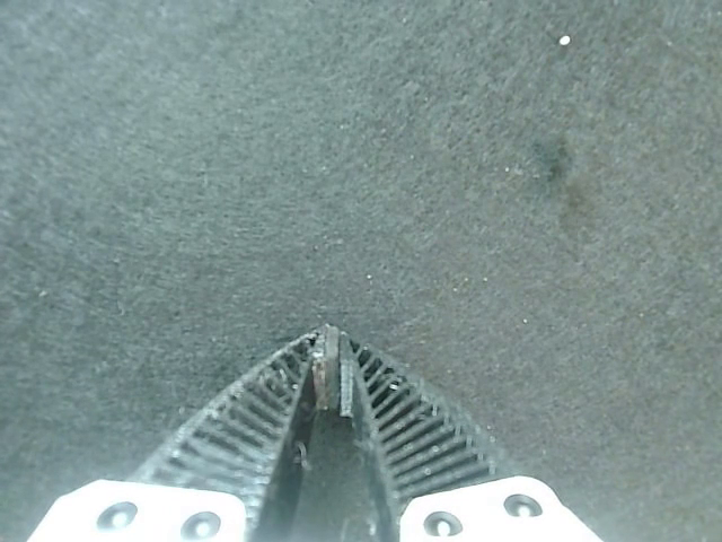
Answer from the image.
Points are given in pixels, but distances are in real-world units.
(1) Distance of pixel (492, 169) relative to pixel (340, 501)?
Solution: Close to 9.2 cm.
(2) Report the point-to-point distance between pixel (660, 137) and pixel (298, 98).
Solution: approx 8.6 cm
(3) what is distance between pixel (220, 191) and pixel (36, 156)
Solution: ~4.4 cm
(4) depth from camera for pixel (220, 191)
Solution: That's 12.3 cm.
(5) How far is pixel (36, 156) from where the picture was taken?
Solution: Estimated at 12.1 cm.
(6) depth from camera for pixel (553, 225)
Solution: Pixel (553, 225) sits about 12.6 cm away.
